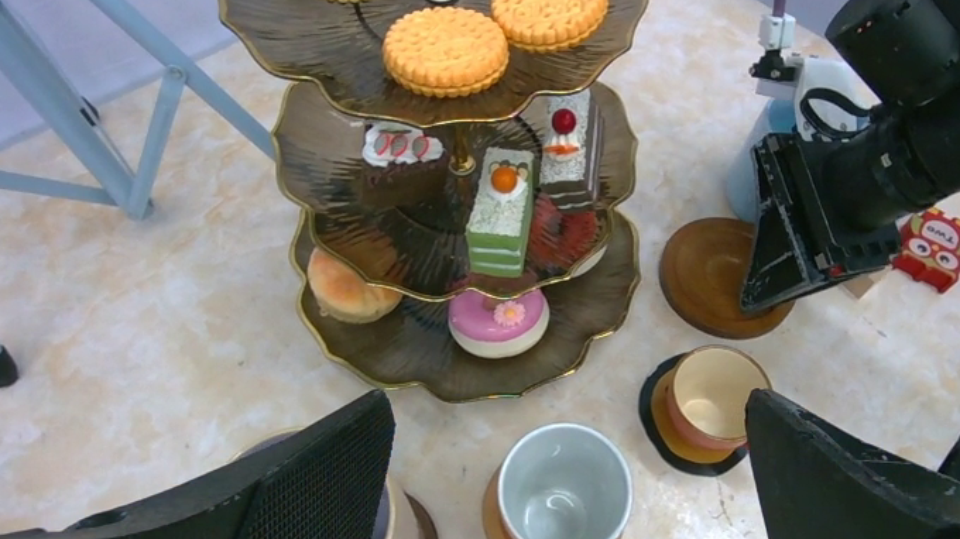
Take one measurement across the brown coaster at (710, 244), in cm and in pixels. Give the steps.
Physical size ≈ 10.6 cm
Opposite edges: (689, 223), (748, 337)
Size in the image = √((748 − 689)² + (337 − 223)²) = 128 px
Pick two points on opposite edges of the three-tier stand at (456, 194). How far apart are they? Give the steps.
Physical size ≈ 18.8 cm
Opposite edges: (285, 194), (630, 194)
Size in the image = 630 − 285 = 345 px
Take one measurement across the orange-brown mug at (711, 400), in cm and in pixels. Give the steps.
Physical size ≈ 6.7 cm
Opposite edges: (692, 445), (734, 349)
Size in the image = √((734 − 692)² + (445 − 349)²) = 105 px
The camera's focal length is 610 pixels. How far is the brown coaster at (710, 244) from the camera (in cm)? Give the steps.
Distance from the camera = focal length × physical size / size in the image = 610 × 10.6 / 128 = 50.5 cm
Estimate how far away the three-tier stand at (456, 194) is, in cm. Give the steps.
Distance from the camera = focal length × physical size / size in the image = 610 × 18.8 / 345 = 33.2 cm
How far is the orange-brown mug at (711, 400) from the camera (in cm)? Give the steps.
Distance from the camera = focal length × physical size / size in the image = 610 × 6.7 / 105 = 38.9 cm
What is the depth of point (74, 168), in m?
0.50
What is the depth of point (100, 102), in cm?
53.6
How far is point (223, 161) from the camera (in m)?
0.51
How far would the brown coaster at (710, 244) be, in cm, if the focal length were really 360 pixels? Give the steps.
Distance from the camera = focal length × physical size / size in the image = 360 × 10.6 / 128 = 29.8 cm
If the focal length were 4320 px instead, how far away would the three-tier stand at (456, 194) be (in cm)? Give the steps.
Distance from the camera = focal length × physical size / size in the image = 4320 × 18.8 / 345 = 235.4 cm
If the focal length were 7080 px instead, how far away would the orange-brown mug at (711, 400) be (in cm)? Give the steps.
Distance from the camera = focal length × physical size / size in the image = 7080 × 6.7 / 105 = 451.8 cm
